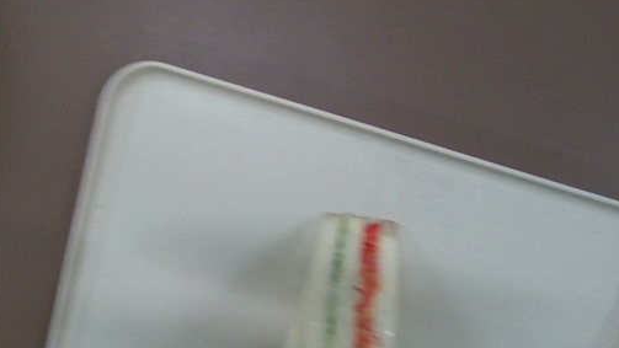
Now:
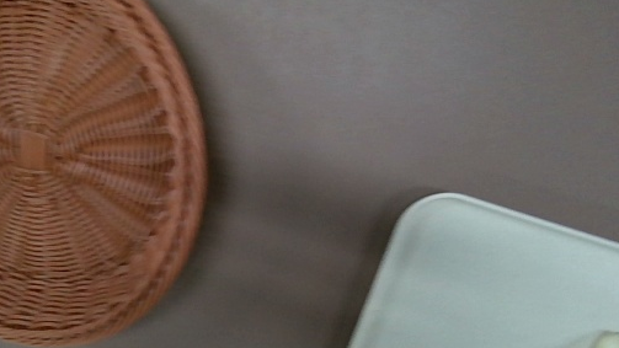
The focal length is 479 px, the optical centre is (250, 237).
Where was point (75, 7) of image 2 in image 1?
out of view
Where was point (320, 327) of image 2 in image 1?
[44, 229]
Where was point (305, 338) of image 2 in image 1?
[30, 244]
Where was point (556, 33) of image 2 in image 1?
out of view
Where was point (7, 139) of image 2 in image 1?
out of view
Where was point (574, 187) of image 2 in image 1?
[276, 54]
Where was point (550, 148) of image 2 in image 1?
[248, 12]
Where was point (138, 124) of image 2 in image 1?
out of view
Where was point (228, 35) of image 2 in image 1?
out of view
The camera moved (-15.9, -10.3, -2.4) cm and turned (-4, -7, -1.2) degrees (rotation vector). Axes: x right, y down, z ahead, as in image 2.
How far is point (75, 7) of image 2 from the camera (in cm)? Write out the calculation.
Match in image 1: out of view, so can't triangulate
Depth ~ 33.5 cm
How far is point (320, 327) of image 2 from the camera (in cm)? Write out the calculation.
Match in image 1: (44, 229)
Lens distortion: small
Corrected for the turn = (44, 229) rotated by (4, 7, 1.2) degrees = (110, 193)
Parallax in x = 110 - 320 = -210 px
Pixels from centre = 110 - 250 = -140 px
Depth = (focal length * move right - pixels from centre * move ahead) / parallax = (479 * (-15.9) - (-140) * (-2.4)) / (-210) = (-7616.1 - 336) / (-210) = -7952.1 / (-210) = 37.9 cm
